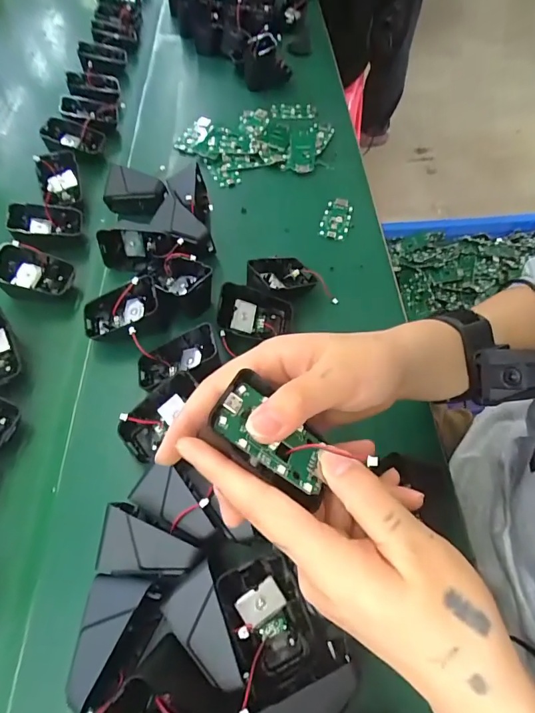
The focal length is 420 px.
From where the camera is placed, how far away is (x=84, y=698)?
21.9 centimetres

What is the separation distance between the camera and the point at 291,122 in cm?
59.0

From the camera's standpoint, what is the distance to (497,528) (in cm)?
34.7

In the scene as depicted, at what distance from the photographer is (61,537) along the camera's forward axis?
310 mm

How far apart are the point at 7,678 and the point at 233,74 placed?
29.71 inches

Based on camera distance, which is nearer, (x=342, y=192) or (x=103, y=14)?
(x=342, y=192)

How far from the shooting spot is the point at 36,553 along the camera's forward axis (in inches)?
11.88

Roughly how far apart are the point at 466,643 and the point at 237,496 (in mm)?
106

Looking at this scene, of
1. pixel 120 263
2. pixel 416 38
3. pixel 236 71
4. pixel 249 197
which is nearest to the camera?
pixel 120 263

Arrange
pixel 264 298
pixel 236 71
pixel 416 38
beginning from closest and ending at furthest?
pixel 264 298
pixel 236 71
pixel 416 38

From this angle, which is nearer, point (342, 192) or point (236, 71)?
point (342, 192)

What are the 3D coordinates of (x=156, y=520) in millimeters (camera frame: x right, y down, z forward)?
(-72, 106, 274)

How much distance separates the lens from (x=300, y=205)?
1.618 feet

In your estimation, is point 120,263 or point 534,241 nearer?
point 120,263

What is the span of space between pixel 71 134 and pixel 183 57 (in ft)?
0.936

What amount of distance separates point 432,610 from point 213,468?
0.105m

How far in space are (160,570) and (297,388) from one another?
0.150 meters

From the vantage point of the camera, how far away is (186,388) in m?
0.327

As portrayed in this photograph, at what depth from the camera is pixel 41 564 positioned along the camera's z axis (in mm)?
299

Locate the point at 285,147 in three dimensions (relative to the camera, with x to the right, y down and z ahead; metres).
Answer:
(0.024, -0.269, 0.547)

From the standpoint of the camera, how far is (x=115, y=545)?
263 mm

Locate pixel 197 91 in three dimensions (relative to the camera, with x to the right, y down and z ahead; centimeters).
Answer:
(-10.9, -41.1, 65.9)

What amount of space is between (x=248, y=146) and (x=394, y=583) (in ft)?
1.696
